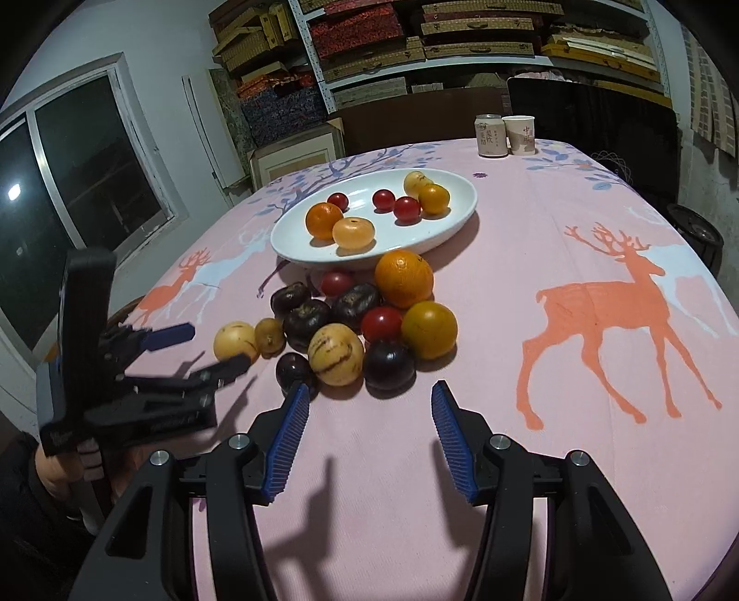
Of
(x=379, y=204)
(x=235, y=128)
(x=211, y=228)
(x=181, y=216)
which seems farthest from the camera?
(x=235, y=128)

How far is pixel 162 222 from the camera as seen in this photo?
117.7 centimetres

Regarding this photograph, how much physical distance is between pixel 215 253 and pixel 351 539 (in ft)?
1.562

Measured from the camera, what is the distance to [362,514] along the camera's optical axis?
0.124 meters

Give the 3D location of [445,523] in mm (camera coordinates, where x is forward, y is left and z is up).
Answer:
(111, -37, -104)

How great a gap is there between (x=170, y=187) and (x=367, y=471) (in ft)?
5.414

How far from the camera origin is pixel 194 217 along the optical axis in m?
1.286

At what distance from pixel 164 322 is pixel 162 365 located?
0.094 meters

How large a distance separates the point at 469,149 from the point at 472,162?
10.6 centimetres

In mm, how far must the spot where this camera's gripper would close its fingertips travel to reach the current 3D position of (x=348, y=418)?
55

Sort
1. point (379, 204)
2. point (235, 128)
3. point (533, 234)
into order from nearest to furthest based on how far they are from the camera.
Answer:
1. point (533, 234)
2. point (379, 204)
3. point (235, 128)

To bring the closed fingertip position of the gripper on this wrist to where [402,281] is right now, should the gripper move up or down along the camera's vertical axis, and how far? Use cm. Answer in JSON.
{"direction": "up", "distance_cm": 6.1}

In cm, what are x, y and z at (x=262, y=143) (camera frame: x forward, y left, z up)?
(151.6, 71.5, 112.6)

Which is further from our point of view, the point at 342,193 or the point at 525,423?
the point at 342,193

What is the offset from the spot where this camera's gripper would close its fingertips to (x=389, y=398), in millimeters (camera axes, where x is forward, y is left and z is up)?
(47, -10, -16)

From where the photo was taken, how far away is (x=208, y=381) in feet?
0.508

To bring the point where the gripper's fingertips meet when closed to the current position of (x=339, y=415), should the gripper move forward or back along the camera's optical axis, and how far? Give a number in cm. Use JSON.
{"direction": "forward", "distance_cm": 4.6}

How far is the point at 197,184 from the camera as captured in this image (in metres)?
1.259

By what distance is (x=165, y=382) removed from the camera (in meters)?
0.134

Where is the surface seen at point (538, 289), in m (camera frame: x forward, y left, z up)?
(0.207, -0.138, 0.022)

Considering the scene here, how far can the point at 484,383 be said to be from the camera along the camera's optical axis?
0.165 m

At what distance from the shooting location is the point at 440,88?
1.047m

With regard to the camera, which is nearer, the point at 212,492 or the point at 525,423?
the point at 212,492

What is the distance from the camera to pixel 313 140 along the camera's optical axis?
4.297 ft

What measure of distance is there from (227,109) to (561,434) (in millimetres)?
2038

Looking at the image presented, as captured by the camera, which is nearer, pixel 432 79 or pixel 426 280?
pixel 426 280

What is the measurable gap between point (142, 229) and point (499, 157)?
5.155ft
